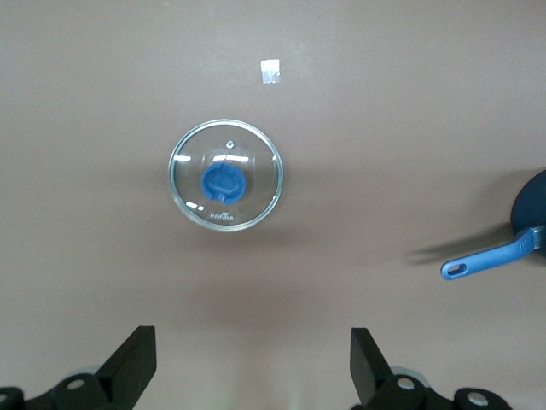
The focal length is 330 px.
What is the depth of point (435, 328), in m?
0.61
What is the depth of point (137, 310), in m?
0.56
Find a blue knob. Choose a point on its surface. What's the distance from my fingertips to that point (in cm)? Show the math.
Where the fingertips would meet: at (254, 333), depth ≈ 16.4 cm
Blue knob: at (223, 179), depth ≈ 46.5 cm
Forward = object depth − fingertip depth = 46.5 − 16.4 = 30.1 cm
Right of the fingertips ≈ -6.4 cm
Down from the fingertips ≈ -10.3 cm
Total distance = √(forward² + right² + down²) = √(30.1² + (-6.4)² + (-10.3)²) = 32.5 cm
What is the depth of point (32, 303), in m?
0.55
